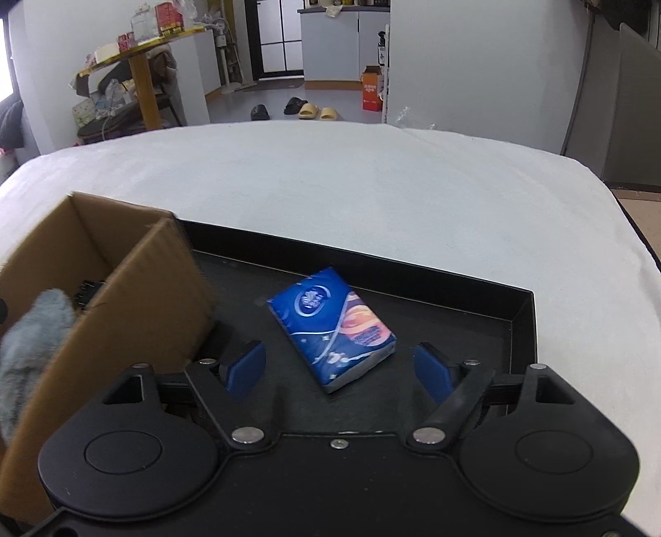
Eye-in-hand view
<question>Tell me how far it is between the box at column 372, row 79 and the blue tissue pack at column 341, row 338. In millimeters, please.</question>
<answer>About 2060 mm</answer>
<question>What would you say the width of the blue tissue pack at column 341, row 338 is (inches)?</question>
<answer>About 2.1 in</answer>
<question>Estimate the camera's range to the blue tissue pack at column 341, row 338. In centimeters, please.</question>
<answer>About 18.8 cm</answer>
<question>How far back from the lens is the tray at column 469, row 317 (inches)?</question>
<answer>About 8.6 in</answer>
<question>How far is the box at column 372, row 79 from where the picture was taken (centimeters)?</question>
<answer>About 174.3 cm</answer>
